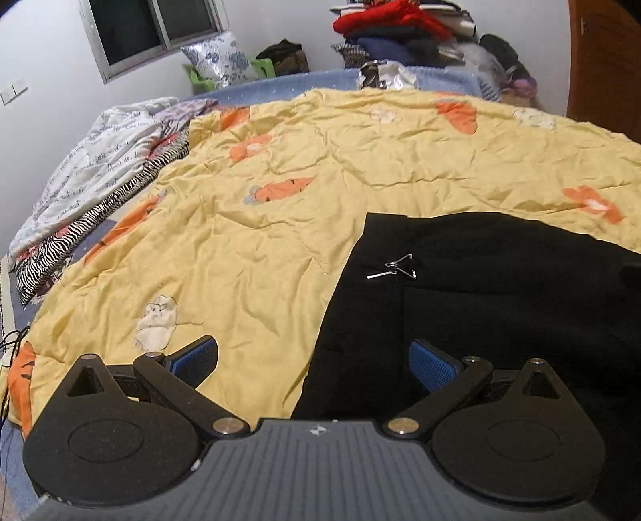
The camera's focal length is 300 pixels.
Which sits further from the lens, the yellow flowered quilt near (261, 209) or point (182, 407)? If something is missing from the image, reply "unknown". yellow flowered quilt near (261, 209)
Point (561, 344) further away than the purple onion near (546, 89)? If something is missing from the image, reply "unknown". unknown
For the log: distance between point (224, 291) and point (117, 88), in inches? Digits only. 80.3
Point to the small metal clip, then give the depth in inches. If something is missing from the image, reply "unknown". (395, 268), 9.4 inches
